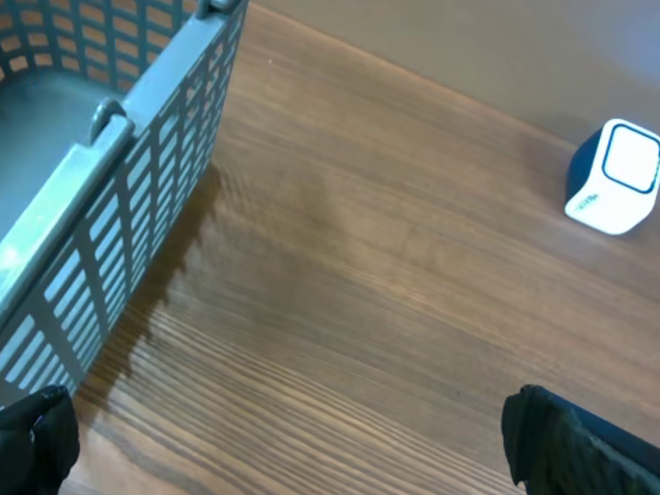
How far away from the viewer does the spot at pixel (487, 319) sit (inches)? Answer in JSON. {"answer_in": 20.3}
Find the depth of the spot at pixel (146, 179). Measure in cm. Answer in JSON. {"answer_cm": 26.3}
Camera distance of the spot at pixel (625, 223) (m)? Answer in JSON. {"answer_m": 0.616}
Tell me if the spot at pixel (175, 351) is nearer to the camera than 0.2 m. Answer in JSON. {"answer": false}
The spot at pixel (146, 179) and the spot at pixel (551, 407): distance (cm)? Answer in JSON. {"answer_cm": 24.2}
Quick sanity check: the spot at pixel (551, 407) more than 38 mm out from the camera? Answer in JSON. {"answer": true}
